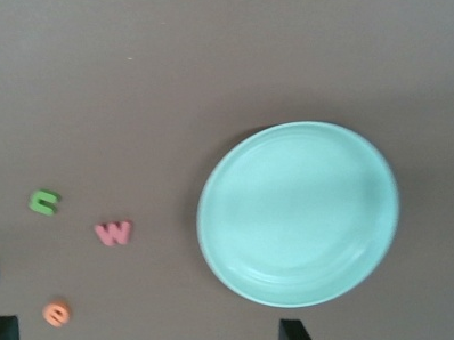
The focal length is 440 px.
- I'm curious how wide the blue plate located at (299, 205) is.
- 199 mm
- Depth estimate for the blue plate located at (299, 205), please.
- 453 mm
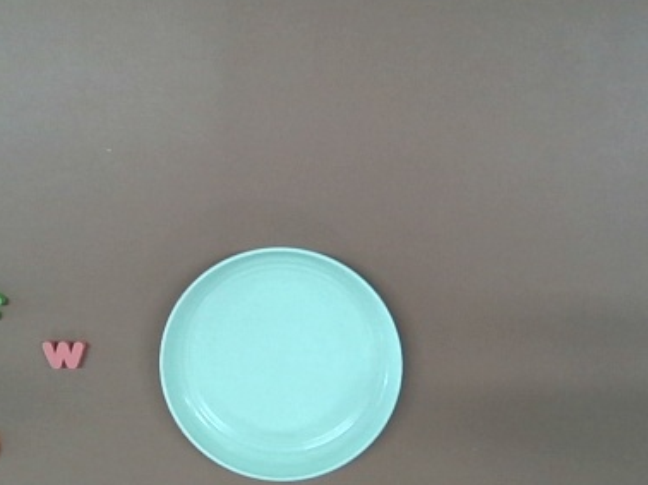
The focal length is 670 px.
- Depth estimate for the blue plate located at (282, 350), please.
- 557 mm
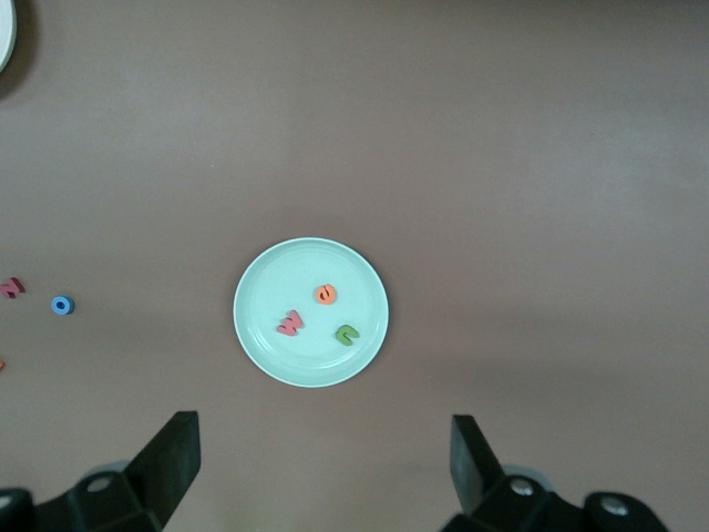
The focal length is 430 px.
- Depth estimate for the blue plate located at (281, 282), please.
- 558 mm
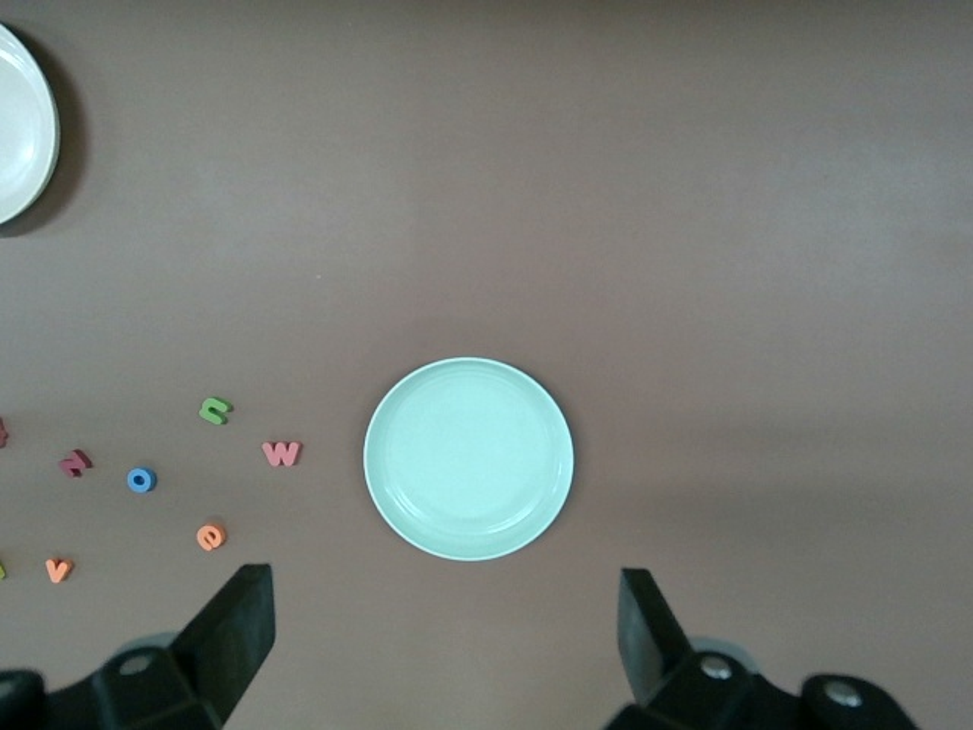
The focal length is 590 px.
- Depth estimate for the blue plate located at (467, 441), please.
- 571 mm
